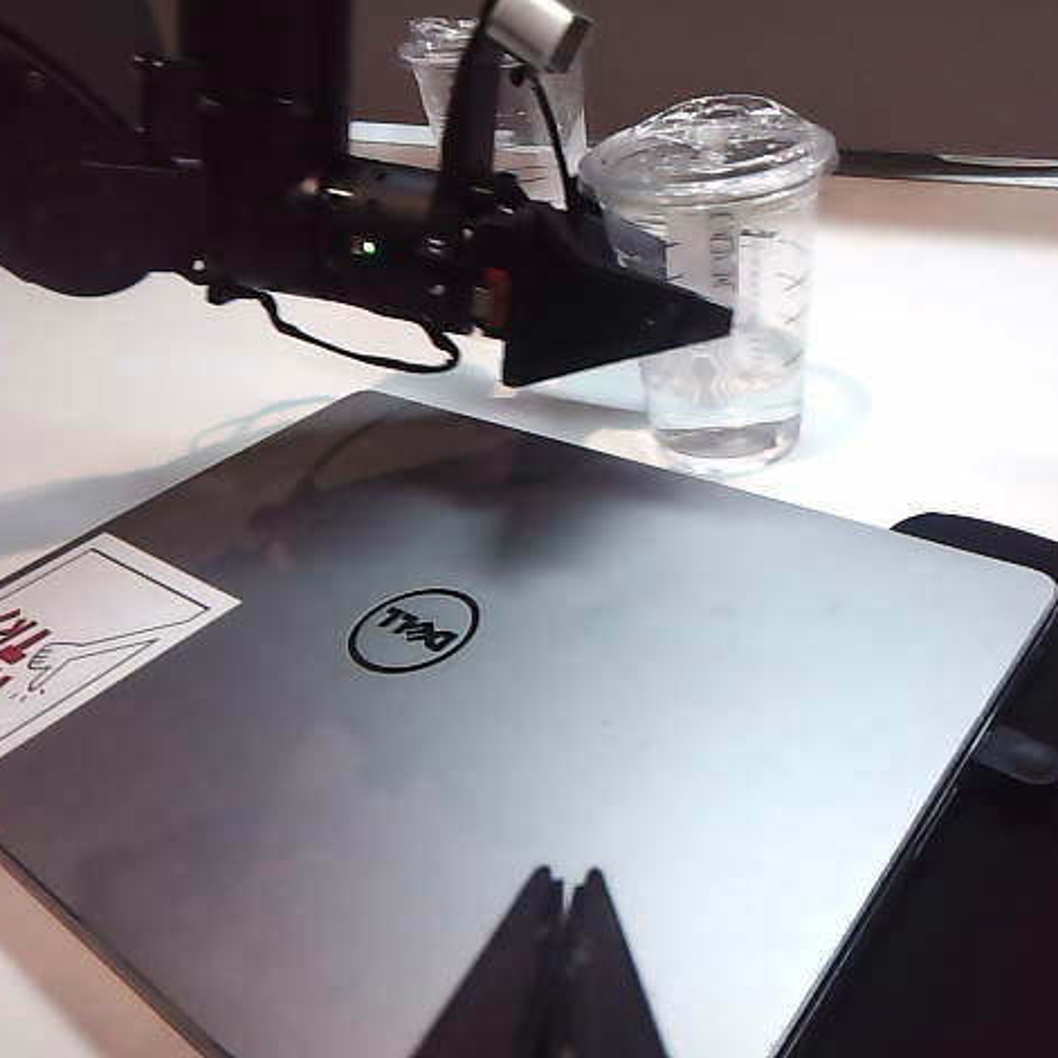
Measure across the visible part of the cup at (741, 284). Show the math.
Actual span ≈ 14.0 cm
Endpoints: (691, 102), (788, 450)
Span in pixels = √((788 − 691)² + (450 − 102)²) = 361 px
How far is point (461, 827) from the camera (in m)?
0.247
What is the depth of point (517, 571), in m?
0.332
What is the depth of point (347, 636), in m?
0.313
